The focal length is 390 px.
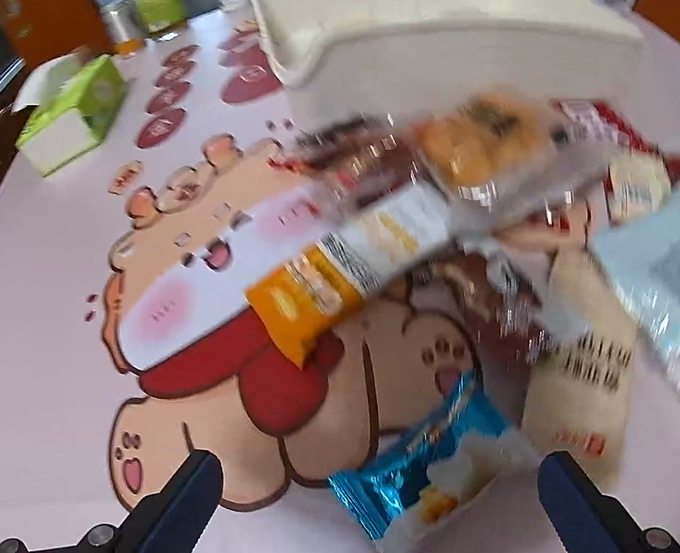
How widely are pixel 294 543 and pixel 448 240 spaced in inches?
6.42

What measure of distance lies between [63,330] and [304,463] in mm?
203

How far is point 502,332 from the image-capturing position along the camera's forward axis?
15.8cm

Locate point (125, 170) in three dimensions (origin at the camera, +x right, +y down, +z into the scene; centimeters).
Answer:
(-19.6, -10.5, 30.7)

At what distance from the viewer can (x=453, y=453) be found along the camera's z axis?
0.436 feet

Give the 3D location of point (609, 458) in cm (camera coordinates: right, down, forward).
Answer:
(12.2, 7.8, 12.8)

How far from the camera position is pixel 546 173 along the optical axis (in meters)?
0.162

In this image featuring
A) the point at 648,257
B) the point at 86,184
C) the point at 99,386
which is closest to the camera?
the point at 648,257

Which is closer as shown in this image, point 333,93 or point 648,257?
point 648,257

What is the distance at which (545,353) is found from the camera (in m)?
0.151

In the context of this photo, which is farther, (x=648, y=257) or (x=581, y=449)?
(x=648, y=257)

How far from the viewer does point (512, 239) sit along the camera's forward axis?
20.9 cm

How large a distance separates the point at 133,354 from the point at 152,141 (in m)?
0.219

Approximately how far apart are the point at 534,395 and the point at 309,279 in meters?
0.118

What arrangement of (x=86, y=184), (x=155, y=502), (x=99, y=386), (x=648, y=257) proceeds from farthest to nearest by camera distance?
(x=86, y=184) → (x=99, y=386) → (x=648, y=257) → (x=155, y=502)

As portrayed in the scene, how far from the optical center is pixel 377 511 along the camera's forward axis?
132mm

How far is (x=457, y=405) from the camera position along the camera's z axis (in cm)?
14.7

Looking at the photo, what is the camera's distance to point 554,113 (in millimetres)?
172

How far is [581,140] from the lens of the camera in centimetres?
15.7

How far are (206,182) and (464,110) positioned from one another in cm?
18.4

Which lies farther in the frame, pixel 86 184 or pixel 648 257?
pixel 86 184

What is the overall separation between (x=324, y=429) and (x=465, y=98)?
25.4 centimetres

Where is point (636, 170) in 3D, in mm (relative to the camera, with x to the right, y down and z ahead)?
(208, -89, 212)
